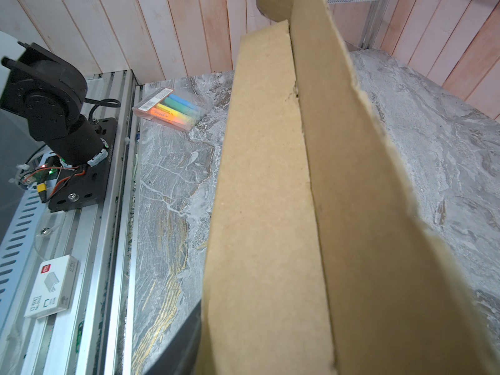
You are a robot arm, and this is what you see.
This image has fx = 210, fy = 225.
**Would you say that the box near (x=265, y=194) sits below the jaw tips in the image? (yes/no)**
no

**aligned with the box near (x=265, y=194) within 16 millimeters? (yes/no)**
no

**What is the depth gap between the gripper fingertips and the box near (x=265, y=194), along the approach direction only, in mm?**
21

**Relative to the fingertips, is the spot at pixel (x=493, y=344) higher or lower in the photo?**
lower

